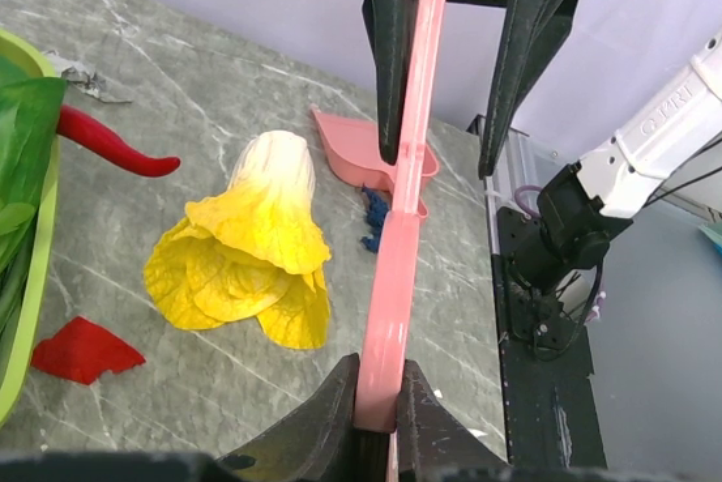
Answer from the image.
Prompt: I need to know which of the dark blue scrap located at <376, 205> and the red scrap located at <84, 349> is closer to the gripper fingertips.
Response: red scrap

